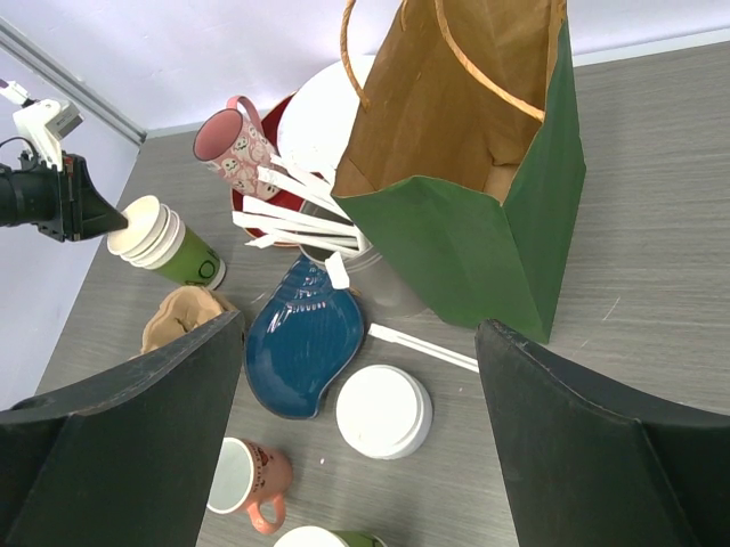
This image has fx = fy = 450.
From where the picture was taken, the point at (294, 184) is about 16.7 in away.
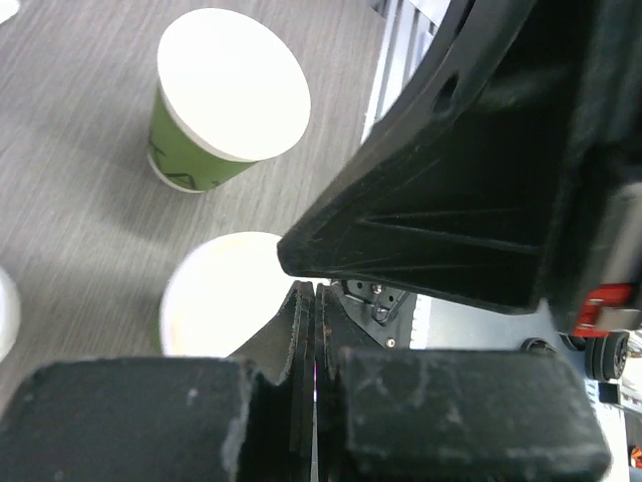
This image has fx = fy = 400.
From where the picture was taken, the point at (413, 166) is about 3.8 in away.
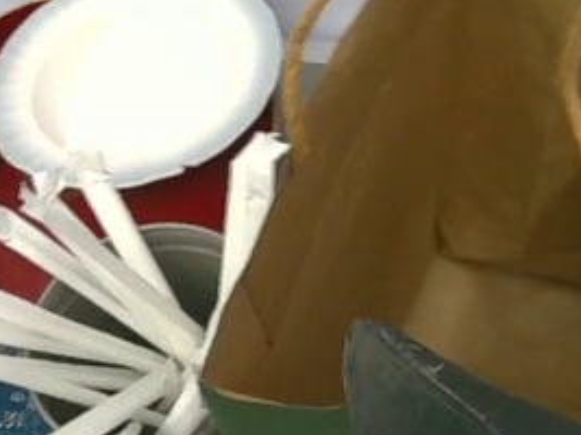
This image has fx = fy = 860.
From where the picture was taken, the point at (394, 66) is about 12.3 in away.
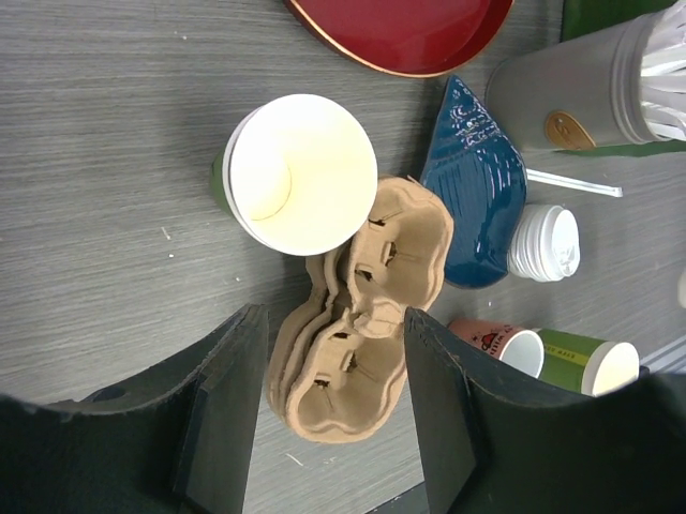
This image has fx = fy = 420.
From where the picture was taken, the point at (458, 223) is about 17.2 in away.
